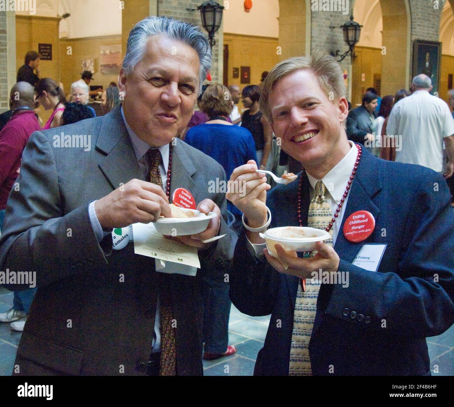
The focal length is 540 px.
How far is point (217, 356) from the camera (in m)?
4.17
